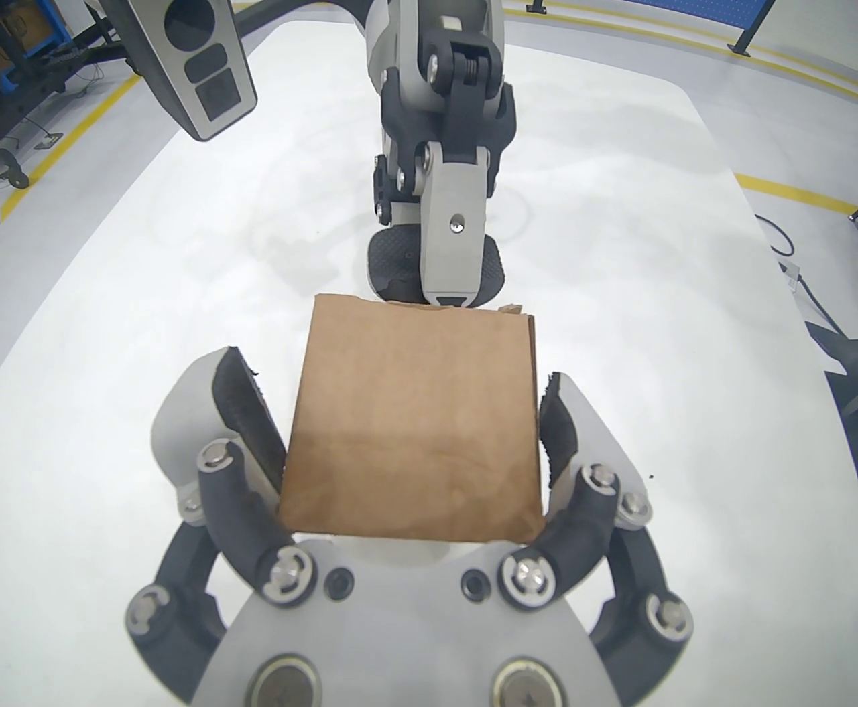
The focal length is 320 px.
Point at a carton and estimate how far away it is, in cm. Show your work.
Location: (415, 416)
Edges: (295, 411), (537, 431)
Apparent span = sqrt((537 - 295)^2 + (431 - 411)^2) = 243 px
Actual span: about 8.0 cm
Distance from the camera = focal length * actual span / apparent span = 320 * 8.0 / 243 = 10.5 cm
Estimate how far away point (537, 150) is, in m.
0.320
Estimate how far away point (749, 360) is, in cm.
22.2
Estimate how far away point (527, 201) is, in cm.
28.4
